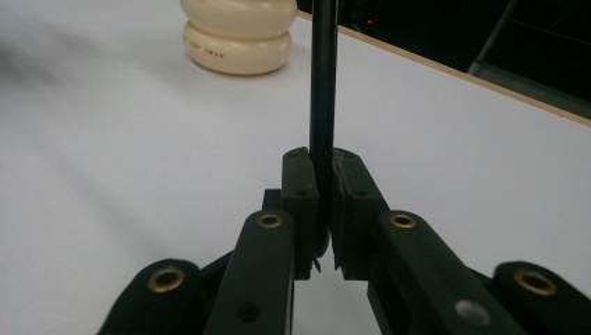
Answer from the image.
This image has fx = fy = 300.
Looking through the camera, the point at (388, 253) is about 6.5 cm away.
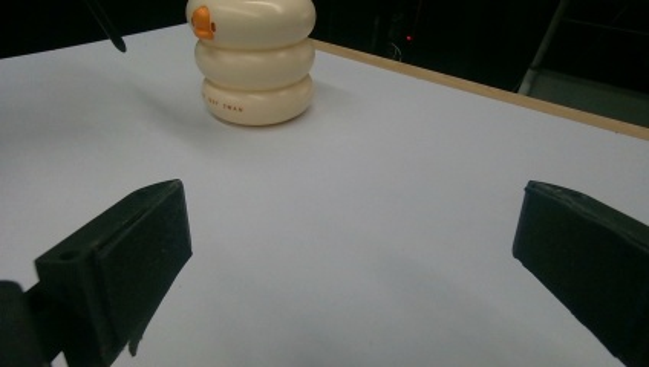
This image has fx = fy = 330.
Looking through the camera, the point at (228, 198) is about 21.5 cm away.
